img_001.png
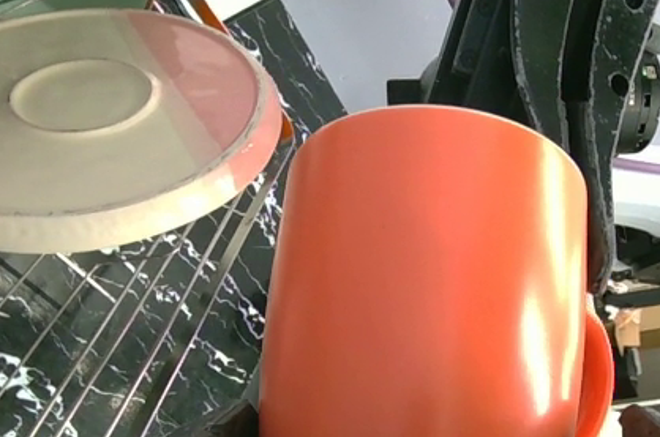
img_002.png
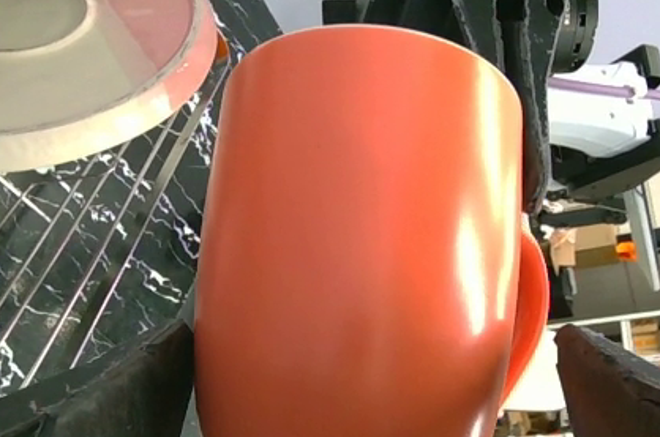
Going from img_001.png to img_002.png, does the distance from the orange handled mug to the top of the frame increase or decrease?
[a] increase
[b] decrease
b
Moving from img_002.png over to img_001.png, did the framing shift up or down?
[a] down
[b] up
b
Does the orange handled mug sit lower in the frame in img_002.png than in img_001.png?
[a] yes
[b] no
b
